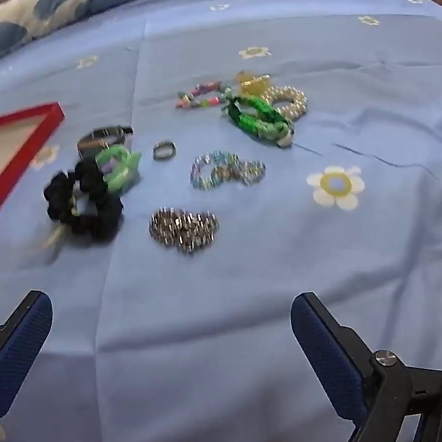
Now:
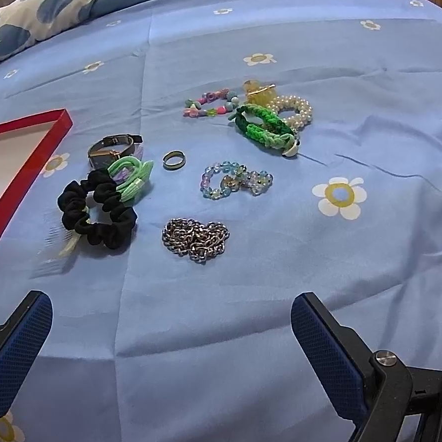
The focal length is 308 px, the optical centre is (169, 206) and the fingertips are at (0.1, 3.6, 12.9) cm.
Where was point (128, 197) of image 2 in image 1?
[115, 188]
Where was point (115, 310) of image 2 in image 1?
[97, 303]
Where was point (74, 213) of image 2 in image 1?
[59, 203]
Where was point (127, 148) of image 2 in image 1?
[116, 139]
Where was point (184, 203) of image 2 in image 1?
[172, 193]
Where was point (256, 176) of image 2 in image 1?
[248, 166]
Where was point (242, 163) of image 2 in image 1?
[234, 153]
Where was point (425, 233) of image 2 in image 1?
[427, 225]
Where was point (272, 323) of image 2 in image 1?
[264, 318]
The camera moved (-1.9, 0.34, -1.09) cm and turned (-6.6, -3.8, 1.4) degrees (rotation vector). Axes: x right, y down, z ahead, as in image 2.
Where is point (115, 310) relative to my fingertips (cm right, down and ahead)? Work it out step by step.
Match in image 1: (97, 303)
Lens distortion: too large to triangulate
Depth ≈ 21.2 cm
Right of the camera ≈ -3.9 cm
Down from the camera ≈ 7.5 cm
Offset = (right, down, depth) - fingertips = (-3.9, 7.5, 21.2) - (0.1, 3.6, 12.9) = (-4.0, 3.9, 8.3) cm
Between the fingers? no
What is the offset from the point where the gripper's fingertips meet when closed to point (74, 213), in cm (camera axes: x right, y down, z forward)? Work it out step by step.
Match in image 1: (59, 203)
Lens distortion: too large to triangulate
Depth ≈ 25.8 cm
Right of the camera ≈ -8.3 cm
Down from the camera ≈ 0.5 cm
Offset = (right, down, depth) - fingertips = (-8.3, 0.5, 25.8) - (0.1, 3.6, 12.9) = (-8.4, -3.1, 12.9) cm
Between the fingers? no
